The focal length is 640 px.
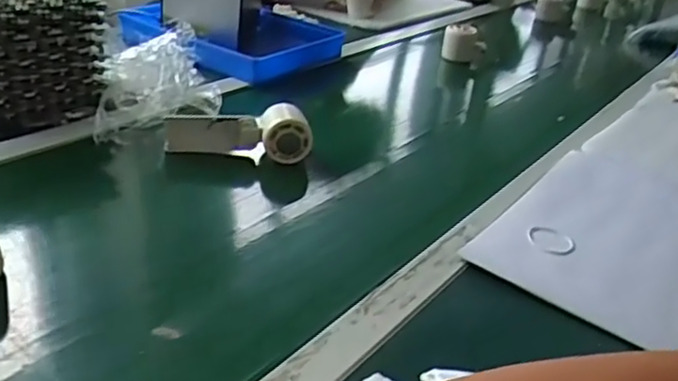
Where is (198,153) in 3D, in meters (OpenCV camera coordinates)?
(-0.167, -0.044, 0.765)

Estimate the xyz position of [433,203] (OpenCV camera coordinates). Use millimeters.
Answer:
(124, 17, 845)

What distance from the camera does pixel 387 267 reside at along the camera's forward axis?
1.920 ft

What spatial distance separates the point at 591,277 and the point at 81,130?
57.3 cm

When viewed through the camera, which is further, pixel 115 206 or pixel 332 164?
pixel 332 164

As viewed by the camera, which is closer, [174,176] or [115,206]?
[174,176]

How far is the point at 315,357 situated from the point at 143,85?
20.19 inches

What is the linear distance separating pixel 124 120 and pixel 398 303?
430 millimetres

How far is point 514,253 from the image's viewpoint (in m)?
0.62

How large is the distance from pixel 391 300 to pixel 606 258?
229 millimetres

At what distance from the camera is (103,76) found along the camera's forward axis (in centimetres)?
84.1

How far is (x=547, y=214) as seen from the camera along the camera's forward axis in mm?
682

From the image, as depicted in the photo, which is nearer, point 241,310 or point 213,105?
point 241,310

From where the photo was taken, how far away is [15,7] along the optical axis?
0.70 m

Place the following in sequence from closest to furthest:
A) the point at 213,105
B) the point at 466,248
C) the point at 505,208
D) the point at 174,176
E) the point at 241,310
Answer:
the point at 241,310 → the point at 466,248 → the point at 505,208 → the point at 174,176 → the point at 213,105

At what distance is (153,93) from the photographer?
82.1 centimetres

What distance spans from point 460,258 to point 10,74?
21.55 inches

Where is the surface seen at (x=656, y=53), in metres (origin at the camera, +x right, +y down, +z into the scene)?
(0.750, -0.324, 1.520)

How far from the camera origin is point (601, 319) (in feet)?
1.85

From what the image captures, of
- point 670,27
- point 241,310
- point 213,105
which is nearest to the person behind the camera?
point 241,310

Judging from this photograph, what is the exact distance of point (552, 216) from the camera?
677 millimetres

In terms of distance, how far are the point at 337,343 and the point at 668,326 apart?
317 millimetres

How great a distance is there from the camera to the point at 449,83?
1.28 metres
